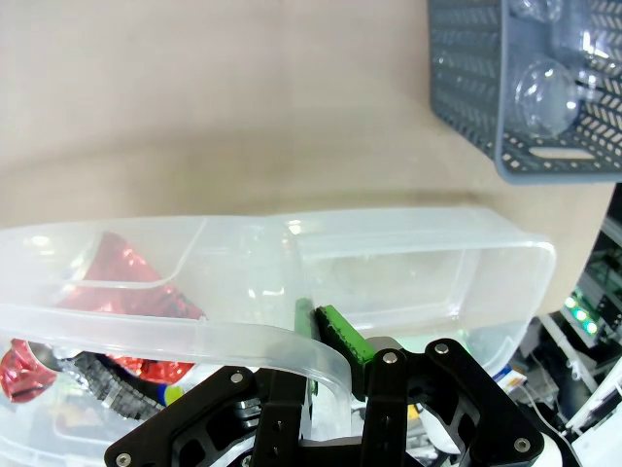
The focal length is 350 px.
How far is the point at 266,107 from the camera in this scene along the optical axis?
0.914 ft

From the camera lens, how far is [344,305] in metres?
0.406

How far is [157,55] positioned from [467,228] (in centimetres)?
29.9

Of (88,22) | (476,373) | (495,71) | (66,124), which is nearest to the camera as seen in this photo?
(476,373)

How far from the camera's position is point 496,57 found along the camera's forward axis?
170 mm

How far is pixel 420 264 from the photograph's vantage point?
1.273ft

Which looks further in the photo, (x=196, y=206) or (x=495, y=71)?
(x=196, y=206)

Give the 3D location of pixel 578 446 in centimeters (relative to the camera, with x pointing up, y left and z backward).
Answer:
(-89.2, -116.0, -101.2)

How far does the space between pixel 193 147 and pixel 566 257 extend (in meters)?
0.504

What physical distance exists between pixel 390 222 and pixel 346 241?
0.059 metres

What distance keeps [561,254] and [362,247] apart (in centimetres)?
35.9

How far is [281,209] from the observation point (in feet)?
1.086

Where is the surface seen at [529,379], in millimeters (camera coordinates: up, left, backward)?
(-853, -1332, -1756)

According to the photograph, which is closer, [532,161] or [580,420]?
[532,161]

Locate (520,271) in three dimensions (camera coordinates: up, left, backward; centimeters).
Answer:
(-3.2, -21.0, -31.2)

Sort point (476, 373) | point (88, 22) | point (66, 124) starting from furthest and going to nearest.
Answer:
point (66, 124)
point (88, 22)
point (476, 373)

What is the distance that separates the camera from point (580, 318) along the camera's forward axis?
1.593m

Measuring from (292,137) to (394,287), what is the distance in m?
0.211

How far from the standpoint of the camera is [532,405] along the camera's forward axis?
5.447ft

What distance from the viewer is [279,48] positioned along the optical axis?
0.253 meters

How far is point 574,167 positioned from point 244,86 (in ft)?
0.905

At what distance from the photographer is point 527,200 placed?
0.361 metres

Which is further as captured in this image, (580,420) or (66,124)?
(580,420)
